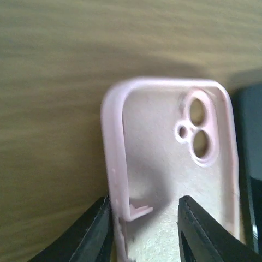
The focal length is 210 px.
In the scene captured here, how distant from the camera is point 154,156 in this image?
3.99 inches

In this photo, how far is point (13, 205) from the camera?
0.081 metres

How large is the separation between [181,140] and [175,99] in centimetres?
2.1

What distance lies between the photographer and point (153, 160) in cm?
10.1

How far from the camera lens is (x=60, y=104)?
0.087m

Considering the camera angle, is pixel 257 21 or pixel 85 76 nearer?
pixel 85 76

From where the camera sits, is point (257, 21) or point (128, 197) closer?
point (128, 197)

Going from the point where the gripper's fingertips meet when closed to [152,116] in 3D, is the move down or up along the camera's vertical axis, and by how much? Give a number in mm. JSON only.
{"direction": "up", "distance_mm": 42}

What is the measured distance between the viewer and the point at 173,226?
4.18 inches

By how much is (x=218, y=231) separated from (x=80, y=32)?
0.089 m

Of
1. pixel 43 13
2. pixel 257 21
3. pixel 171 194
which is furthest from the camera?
pixel 257 21

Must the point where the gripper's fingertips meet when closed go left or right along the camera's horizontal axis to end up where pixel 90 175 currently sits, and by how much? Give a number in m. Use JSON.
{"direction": "left", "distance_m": 0.024}

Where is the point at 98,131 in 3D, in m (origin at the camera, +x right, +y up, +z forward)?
(-0.014, 0.000, 0.095)

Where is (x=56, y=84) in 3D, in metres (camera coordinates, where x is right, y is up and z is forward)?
(-0.029, 0.018, 0.087)

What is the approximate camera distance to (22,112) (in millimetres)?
82

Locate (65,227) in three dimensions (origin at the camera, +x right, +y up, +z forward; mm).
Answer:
(-27, -40, 90)

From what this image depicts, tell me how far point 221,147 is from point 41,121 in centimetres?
9.4

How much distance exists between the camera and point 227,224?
122 mm

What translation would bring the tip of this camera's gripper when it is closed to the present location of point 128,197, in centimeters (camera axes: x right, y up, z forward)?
(-0.7, 0.5, 0.1)

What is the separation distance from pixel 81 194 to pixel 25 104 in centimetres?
4.3

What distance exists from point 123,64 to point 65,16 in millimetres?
30

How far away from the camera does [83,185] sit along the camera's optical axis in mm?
92

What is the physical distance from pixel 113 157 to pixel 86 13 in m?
0.062

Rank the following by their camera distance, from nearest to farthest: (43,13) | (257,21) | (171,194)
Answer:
(43,13) < (171,194) < (257,21)

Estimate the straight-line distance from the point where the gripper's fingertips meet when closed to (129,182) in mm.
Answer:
14

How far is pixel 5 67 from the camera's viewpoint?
0.259 feet
